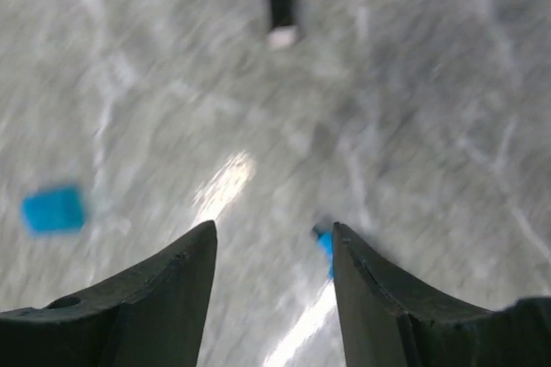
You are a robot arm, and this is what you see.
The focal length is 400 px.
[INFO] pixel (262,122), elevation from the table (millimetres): 0
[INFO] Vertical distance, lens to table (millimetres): 209
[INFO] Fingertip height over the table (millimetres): 70
